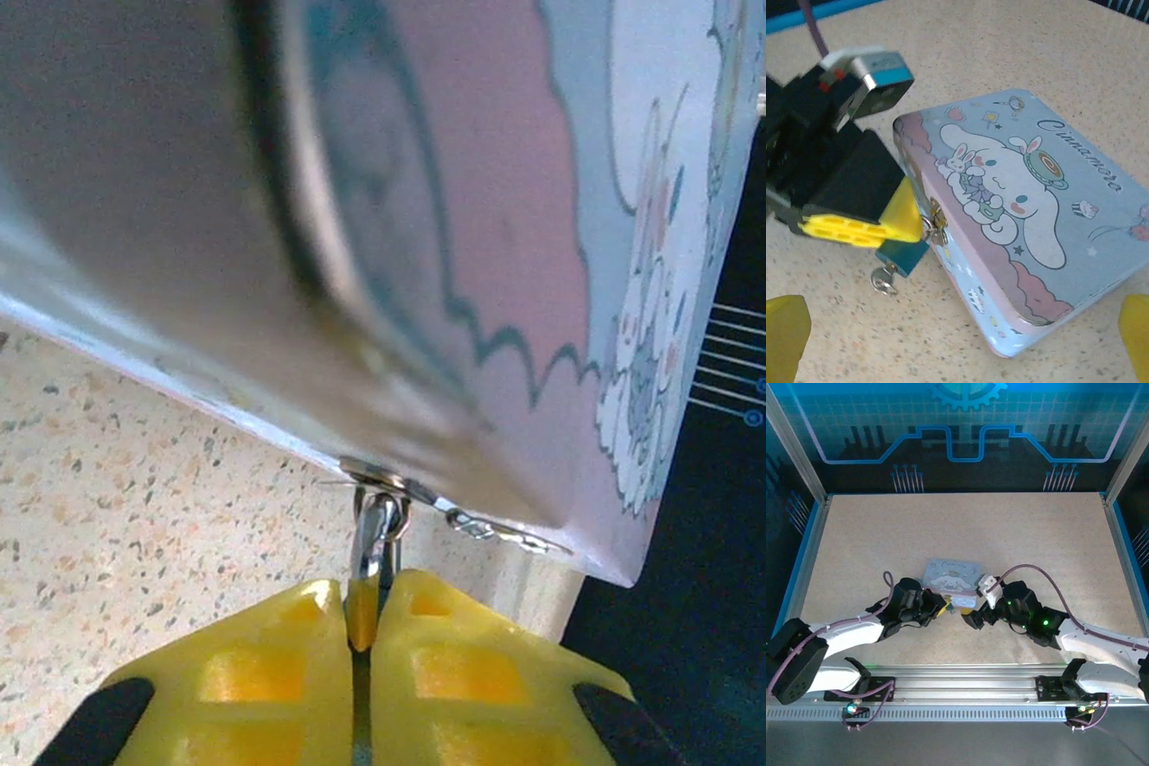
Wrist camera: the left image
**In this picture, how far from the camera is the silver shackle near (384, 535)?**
About 8.9 cm.

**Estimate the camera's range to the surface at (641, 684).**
The depth is 66.4 cm.

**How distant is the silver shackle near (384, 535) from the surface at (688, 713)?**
approx 70.4 cm

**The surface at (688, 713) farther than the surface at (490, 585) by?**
That's about 26.6 cm.

